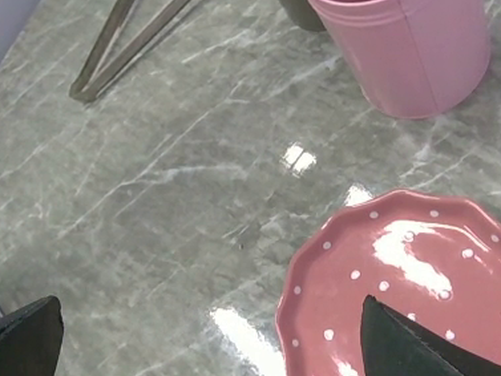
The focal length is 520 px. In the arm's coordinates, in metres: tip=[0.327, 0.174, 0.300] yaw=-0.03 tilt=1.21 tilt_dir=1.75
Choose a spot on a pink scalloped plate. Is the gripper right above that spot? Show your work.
Pink scalloped plate: at (433, 255)
Spot straight below the gripper: (414, 363)
Offset right in the image: about 0.024 m
Offset up in the image: about 0.078 m
Image right, in the arm's axes = (cos(yaw), sin(yaw)) = (cos(-0.03), sin(-0.03)) = (1.000, -0.030)
Image up, in the arm's axes = (-sin(yaw), cos(yaw)) = (0.030, 1.000)
Move = offset right * image right + offset up * image up = 0.024 * (1.000, -0.030) + 0.078 * (0.030, 1.000) = (0.026, 0.077) m
Target = tip + move = (0.327, 0.174) + (0.026, 0.077) = (0.353, 0.251) m
Distance to move = sqrt(0.026^2 + 0.077^2) = 0.081 m
Lined up (within 0.02 m)? 0.081 >= 0.02, so no
